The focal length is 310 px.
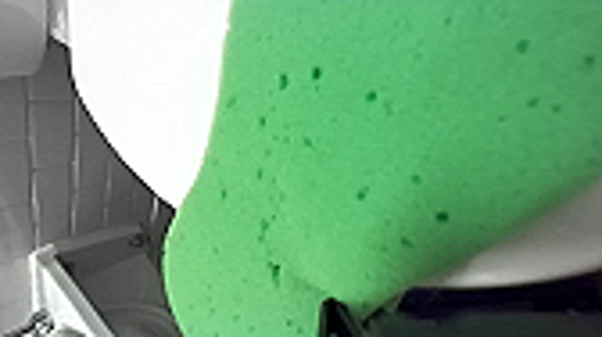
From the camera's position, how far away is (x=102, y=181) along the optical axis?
815 mm

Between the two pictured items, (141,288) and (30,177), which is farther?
(141,288)

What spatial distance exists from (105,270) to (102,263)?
0.030 m

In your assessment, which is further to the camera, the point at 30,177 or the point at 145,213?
the point at 145,213

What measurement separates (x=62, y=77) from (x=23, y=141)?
155 millimetres

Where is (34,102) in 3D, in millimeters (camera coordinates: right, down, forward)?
(-503, -135, 605)

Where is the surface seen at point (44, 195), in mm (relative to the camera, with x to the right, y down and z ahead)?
(-574, 56, 721)

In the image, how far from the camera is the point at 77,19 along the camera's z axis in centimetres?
30.4

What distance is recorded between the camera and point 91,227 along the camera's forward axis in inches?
34.25

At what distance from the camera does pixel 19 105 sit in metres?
0.590

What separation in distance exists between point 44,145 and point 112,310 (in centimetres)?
45.5

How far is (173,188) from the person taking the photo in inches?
10.69

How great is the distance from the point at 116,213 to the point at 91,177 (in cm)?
16.5

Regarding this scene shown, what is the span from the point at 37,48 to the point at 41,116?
26.9 centimetres

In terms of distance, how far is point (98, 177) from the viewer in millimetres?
803

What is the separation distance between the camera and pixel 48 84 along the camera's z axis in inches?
23.86

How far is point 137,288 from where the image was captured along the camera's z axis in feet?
3.066

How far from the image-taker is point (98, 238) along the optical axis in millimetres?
884

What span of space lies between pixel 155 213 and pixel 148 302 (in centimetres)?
27.9

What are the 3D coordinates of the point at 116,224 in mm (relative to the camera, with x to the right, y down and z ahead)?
(-526, 158, 931)

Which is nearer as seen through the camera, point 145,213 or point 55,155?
point 55,155
